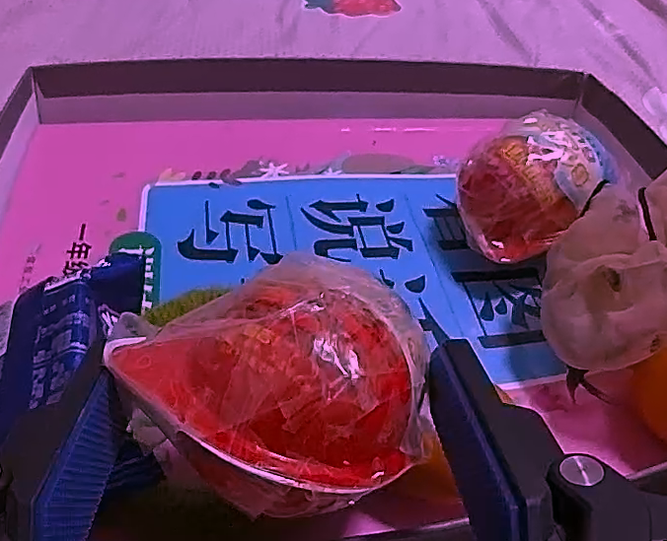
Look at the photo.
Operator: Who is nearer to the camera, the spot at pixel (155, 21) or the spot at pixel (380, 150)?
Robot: spot at pixel (380, 150)
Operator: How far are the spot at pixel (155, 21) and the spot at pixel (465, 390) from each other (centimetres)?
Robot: 33.4
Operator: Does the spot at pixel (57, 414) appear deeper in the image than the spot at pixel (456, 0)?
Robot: no
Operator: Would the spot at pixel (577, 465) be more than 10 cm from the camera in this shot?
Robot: no
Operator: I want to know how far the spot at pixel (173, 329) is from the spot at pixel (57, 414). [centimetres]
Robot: 2.8
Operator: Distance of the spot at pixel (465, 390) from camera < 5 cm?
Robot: no
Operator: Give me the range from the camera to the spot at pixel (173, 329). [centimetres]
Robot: 11.1
